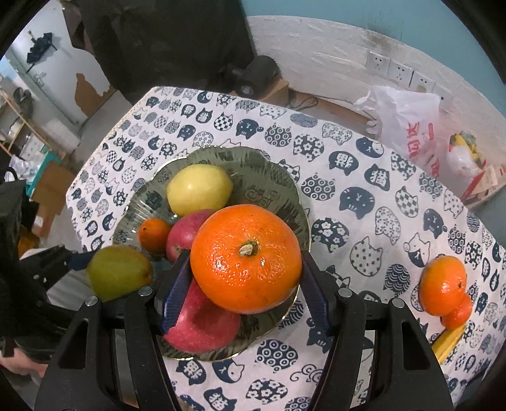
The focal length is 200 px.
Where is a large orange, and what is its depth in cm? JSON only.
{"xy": [246, 258], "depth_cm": 8.6}
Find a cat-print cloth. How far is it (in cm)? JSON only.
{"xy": [364, 196], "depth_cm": 18.6}
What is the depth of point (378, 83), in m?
0.472
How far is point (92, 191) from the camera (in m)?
0.345
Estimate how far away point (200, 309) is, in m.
0.118
